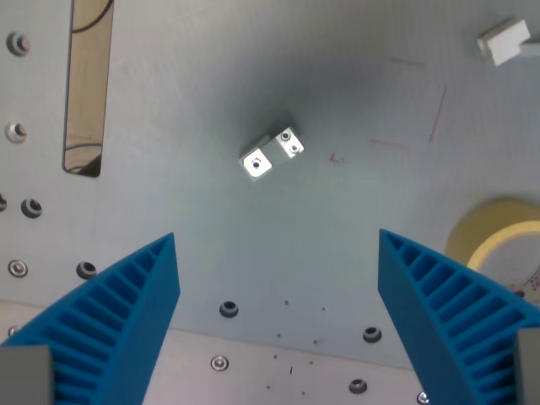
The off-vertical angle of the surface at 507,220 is 3°.
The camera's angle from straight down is 20°.
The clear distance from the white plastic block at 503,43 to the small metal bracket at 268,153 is 15.3 centimetres.
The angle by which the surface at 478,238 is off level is 89°.
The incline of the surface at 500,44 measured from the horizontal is 3°.
